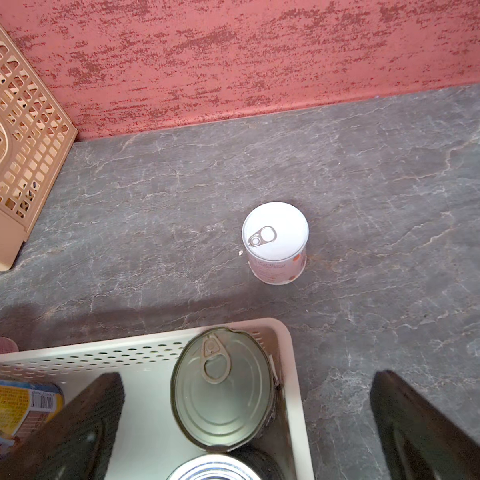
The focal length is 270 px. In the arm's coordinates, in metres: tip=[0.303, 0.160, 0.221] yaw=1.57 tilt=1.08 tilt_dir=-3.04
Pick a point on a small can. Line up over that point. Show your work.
Small can: pixel (224, 382)
Going straight down, the gripper lands at: (271, 410)
Error right in the image ≈ -0.033 m
Error up in the image ≈ 0.016 m
Image right, in the arm's axes = (cos(yaw), sin(yaw)) = (cos(1.57), sin(1.57)) = (0.001, 1.000)
Image up, in the arm's axes = (-sin(yaw), cos(yaw)) = (-1.000, 0.001)
Move = error right × image right + error up × image up = -0.033 × (0.001, 1.000) + 0.016 × (-1.000, 0.001) = (-0.016, -0.033) m
New position = tip + move = (0.303, 0.160) + (-0.016, -0.033) = (0.287, 0.127) m
Length of the move = √((-0.016)² + (-0.033)²) = 0.037 m
Lined up before the move (within 0.02 m)? 0.037 ≥ 0.02, so no
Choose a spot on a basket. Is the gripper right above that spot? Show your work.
Basket: pixel (152, 447)
Going straight down, the gripper lands at: (271, 410)
Error right in the image ≈ -0.131 m
Error up in the image ≈ -0.023 m
Image right, in the arm's axes = (cos(yaw), sin(yaw)) = (cos(1.57), sin(1.57)) = (0.001, 1.000)
Image up, in the arm's axes = (-sin(yaw), cos(yaw)) = (-1.000, 0.001)
Move = error right × image right + error up × image up = -0.131 × (0.001, 1.000) + (-0.023) × (-1.000, 0.001) = (0.023, -0.131) m
New position = tip + move = (0.303, 0.160) + (0.023, -0.131) = (0.326, 0.029) m
Length of the move = √(0.023² + (-0.131)²) = 0.133 m
Lined up (within 0.02 m)? 0.133 ≥ 0.02, so no
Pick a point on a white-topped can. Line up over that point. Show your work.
White-topped can: pixel (275, 227)
Going straight down, the gripper lands at: (271, 410)
Error right in the image ≈ 0.009 m
Error up in the image ≈ 0.171 m
Image right, in the arm's axes = (cos(yaw), sin(yaw)) = (cos(1.57), sin(1.57)) = (0.001, 1.000)
Image up, in the arm's axes = (-sin(yaw), cos(yaw)) = (-1.000, 0.001)
Move = error right × image right + error up × image up = 0.009 × (0.001, 1.000) + 0.171 × (-1.000, 0.001) = (-0.171, 0.009) m
New position = tip + move = (0.303, 0.160) + (-0.171, 0.009) = (0.132, 0.169) m
Length of the move = √((-0.171)² + 0.009²) = 0.171 m
Lined up before the move (within 0.02 m)? 0.171 ≥ 0.02, so no
